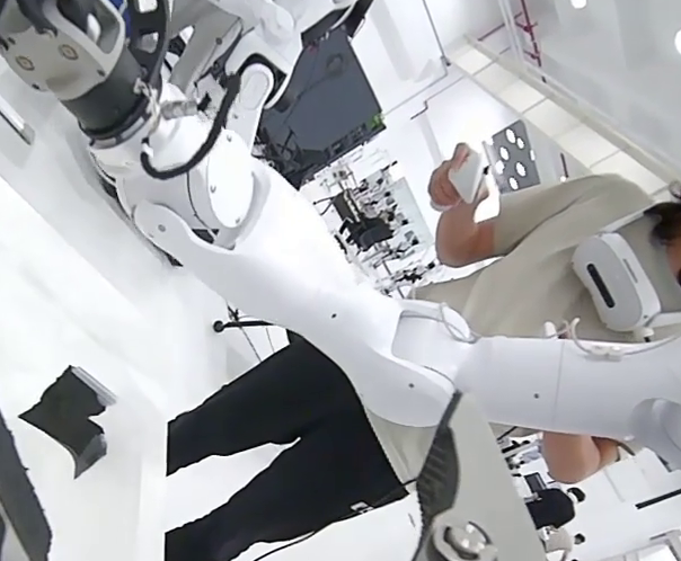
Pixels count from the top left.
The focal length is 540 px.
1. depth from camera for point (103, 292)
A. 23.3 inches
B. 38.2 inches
A
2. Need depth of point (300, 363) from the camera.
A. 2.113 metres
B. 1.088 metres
B
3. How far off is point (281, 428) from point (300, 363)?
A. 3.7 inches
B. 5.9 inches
B
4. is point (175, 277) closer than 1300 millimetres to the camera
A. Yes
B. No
B
